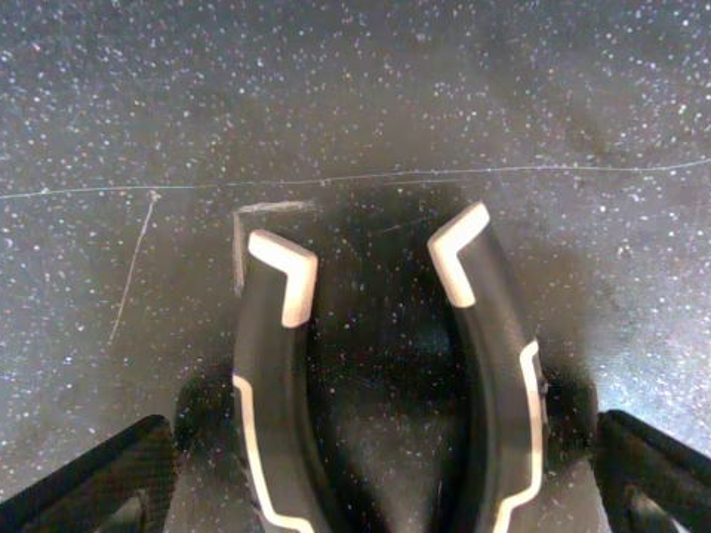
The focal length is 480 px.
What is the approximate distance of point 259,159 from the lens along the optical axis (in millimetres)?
98

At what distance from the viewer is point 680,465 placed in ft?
0.224

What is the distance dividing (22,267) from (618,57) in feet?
0.421

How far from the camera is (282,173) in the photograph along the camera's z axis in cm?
9.8

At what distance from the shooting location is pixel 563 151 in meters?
0.095

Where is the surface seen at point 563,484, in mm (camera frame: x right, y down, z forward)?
(34, 35, 76)

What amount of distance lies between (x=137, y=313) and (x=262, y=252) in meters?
0.035

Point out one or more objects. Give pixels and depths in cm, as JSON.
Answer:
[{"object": "pliers", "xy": [273, 369], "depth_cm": 8.6}]

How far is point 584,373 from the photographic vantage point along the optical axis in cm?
9.7

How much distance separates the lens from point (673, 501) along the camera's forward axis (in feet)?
0.221

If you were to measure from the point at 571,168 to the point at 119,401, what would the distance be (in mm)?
105

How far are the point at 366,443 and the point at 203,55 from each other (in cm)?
8.6

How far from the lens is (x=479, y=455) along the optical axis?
0.089 meters

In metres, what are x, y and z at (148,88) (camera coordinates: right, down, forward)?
(-0.042, -0.036, 0.098)

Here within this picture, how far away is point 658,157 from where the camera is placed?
95mm
